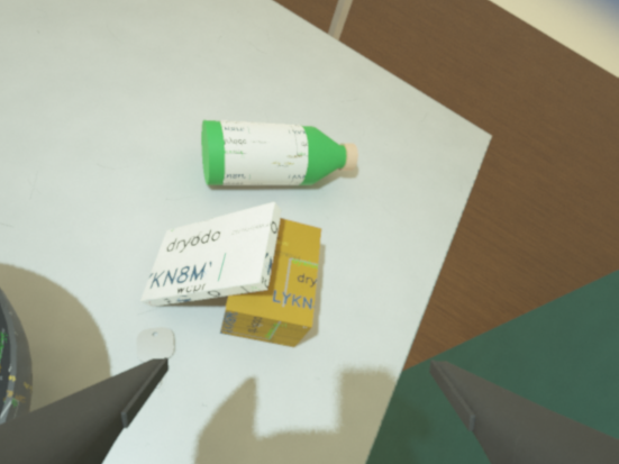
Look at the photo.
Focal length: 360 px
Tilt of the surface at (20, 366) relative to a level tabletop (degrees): 89
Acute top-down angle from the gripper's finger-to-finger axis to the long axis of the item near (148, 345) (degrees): 77
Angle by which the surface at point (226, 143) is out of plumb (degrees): 63
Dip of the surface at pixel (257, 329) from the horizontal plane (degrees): 90
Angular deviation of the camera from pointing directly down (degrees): 39
